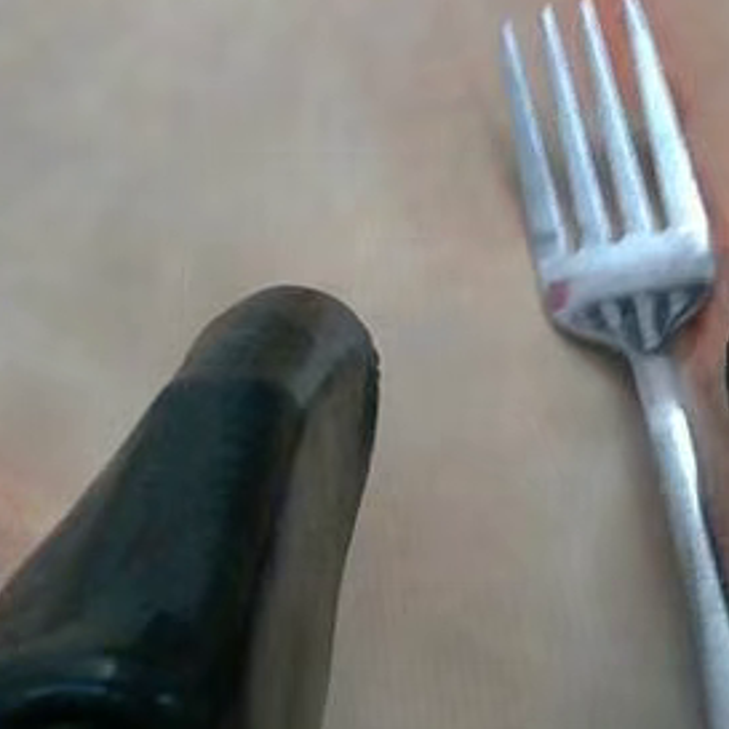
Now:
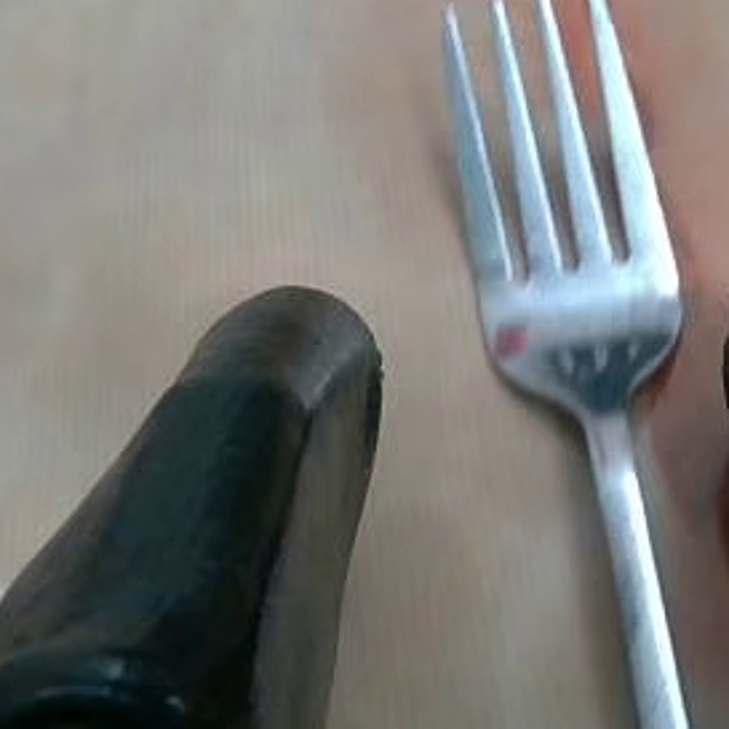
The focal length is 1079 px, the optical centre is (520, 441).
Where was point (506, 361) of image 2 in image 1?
[559, 314]
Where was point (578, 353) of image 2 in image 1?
[623, 305]
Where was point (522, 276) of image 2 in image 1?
[573, 241]
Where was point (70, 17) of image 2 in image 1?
[168, 50]
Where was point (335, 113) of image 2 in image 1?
[403, 118]
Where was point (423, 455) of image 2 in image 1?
[490, 395]
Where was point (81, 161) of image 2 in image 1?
[183, 169]
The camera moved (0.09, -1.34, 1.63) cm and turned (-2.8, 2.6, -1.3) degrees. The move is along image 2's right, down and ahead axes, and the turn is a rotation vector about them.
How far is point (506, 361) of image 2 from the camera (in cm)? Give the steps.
In image 1: (559, 314)
Lens distortion: small
Corrected for the turn = (559, 314) rotated by (2.8, -2.6, 1.3) degrees = (514, 261)
Shift in y = 261 - 361 = -100 px
Pixels from centre = 261 - 441 = -180 px
Depth = (focal length * move down - pixels from centre * move ahead) / shift = (1079 * (-1.34) - (-180) * 1.63) / (-100) = (-1445.86 - (-293.4)) / (-100) = -1152.46 / (-100) = 11.5 cm
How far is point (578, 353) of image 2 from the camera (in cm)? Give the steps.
In image 1: (623, 305)
Lens distortion: small
Corrected for the turn = (623, 305) rotated by (2.8, -2.6, 1.3) degrees = (578, 253)
Shift in y = 253 - 353 = -100 px
Pixels from centre = 253 - 441 = -188 px
Depth = (focal length * move down - pixels from centre * move ahead) / shift = (1079 * (-1.34) - (-188) * 1.63) / (-100) = (-1445.86 - (-306.44)) / (-100) = -1139.42 / (-100) = 11.4 cm
